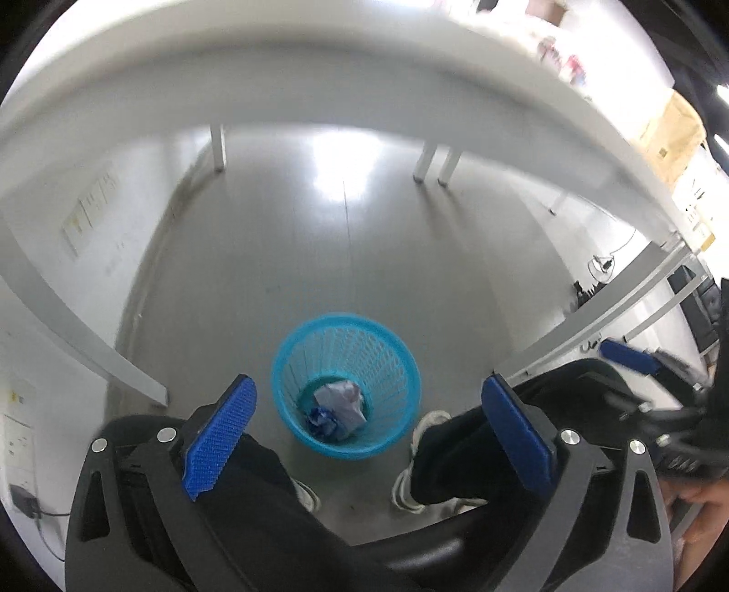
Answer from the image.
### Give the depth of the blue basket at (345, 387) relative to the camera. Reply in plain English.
The blue basket at (345, 387) is at a depth of 0.59 m.

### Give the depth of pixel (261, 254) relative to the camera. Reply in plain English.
Pixel (261, 254) is at a depth of 0.87 m.

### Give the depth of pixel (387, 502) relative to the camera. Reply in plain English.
Pixel (387, 502) is at a depth of 0.55 m.

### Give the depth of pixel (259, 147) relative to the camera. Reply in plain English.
Pixel (259, 147) is at a depth of 1.25 m.

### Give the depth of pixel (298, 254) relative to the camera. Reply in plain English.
Pixel (298, 254) is at a depth of 0.90 m.

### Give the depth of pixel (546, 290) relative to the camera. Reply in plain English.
Pixel (546, 290) is at a depth of 1.11 m.

